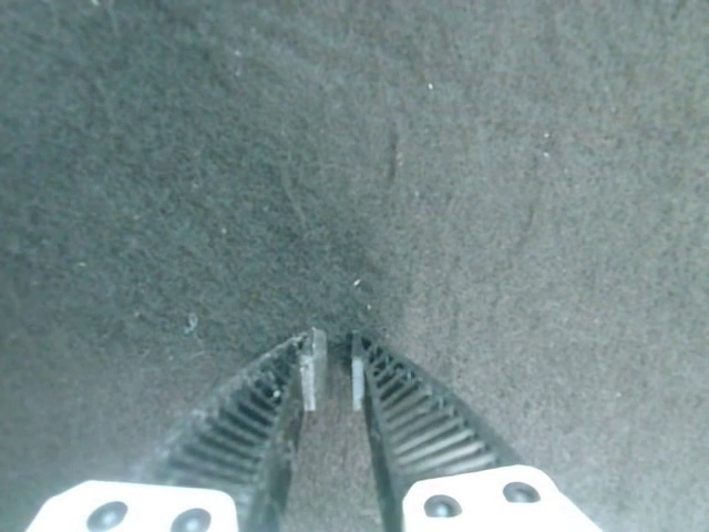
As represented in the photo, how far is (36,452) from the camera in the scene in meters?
0.14

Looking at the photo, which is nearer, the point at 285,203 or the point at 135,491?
the point at 135,491

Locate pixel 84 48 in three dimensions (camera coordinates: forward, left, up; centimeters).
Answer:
(12.2, 6.9, 5.3)

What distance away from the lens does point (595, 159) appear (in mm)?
144

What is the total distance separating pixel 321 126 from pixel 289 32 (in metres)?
0.03

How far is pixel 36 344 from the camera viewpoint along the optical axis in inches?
5.12

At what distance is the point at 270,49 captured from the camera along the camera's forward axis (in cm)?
12.9

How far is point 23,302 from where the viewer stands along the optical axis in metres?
0.13

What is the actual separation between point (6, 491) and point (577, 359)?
0.544ft

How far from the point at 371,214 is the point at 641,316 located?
87 mm

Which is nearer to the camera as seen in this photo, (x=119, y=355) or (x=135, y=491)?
(x=135, y=491)

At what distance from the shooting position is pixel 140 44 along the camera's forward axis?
12.3 centimetres

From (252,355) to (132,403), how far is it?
3.5 centimetres

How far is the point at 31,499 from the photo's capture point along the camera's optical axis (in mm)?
136

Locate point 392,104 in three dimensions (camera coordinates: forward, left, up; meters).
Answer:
(0.134, -0.007, 0.043)

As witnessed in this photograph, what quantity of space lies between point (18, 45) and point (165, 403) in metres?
0.10

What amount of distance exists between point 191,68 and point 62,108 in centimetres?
3.3

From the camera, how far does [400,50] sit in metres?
0.13

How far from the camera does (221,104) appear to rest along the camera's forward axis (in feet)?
0.41

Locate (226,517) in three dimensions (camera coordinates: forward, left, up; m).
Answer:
(0.071, 0.020, -0.035)
